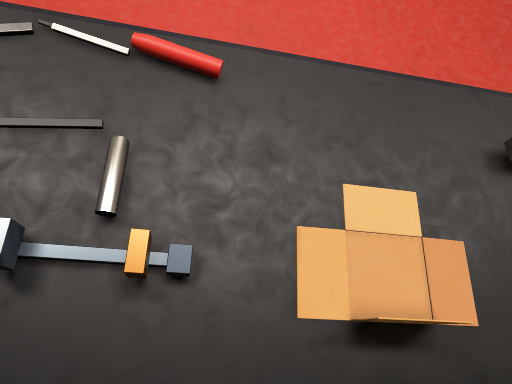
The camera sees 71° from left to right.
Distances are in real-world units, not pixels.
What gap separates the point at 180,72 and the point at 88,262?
428 mm

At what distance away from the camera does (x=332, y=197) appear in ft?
2.441

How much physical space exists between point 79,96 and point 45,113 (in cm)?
7.0

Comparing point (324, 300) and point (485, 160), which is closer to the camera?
point (324, 300)

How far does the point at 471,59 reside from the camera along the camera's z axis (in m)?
2.262

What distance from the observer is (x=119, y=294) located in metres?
0.598

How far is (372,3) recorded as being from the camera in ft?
7.406

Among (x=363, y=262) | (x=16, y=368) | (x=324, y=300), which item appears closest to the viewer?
(x=16, y=368)

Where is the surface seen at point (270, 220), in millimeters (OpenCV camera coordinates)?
(28, 55, 699)

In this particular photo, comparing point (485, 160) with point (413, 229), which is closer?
point (413, 229)

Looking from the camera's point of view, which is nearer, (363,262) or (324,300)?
(324,300)

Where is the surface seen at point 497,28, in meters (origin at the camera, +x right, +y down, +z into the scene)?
(1.619, -1.096, 2.425)

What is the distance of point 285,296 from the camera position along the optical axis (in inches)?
25.70

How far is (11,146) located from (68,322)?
1.082 ft

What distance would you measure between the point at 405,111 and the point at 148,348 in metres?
0.749

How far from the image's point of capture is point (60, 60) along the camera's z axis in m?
0.728

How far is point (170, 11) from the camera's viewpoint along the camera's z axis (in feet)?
6.264

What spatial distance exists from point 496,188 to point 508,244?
13.3 cm

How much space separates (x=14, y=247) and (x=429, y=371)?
736 millimetres

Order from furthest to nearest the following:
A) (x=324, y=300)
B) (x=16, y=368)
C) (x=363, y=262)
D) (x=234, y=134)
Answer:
(x=234, y=134), (x=363, y=262), (x=324, y=300), (x=16, y=368)

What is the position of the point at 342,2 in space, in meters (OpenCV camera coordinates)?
(0.527, -1.155, 2.205)

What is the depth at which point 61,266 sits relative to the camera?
595mm

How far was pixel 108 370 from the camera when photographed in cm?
55.7
